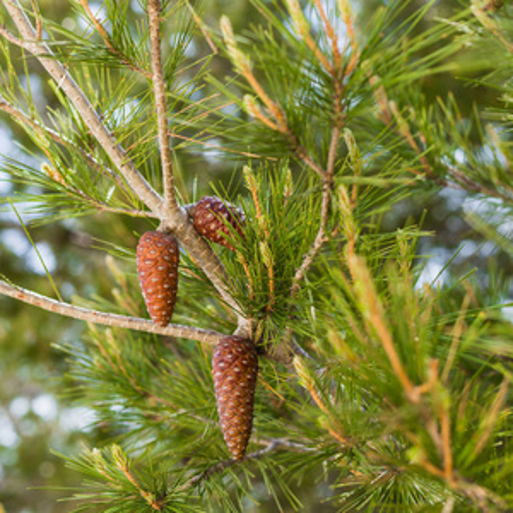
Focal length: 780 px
How wide is the pine cone near <235, 390> from the gripper's point of view, in inches? Round it.
Answer: 1 inch
Report the depth value at the conifer twig near <265, 98>. Answer in inches. Round it.
Answer: 18 inches
Along whichever side is longest, how long is the pine cone near <235, 390>, in inches? Round it.
Answer: 3 inches
